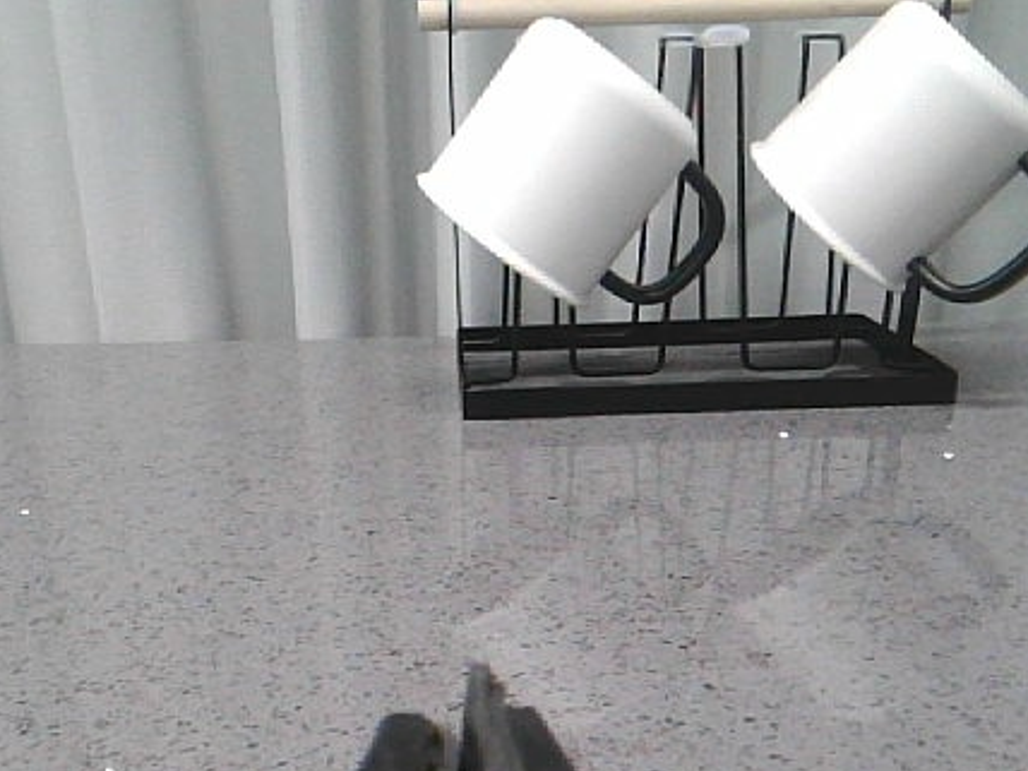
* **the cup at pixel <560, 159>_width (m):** 0.09
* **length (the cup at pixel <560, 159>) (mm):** 124
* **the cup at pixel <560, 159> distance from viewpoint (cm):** 48
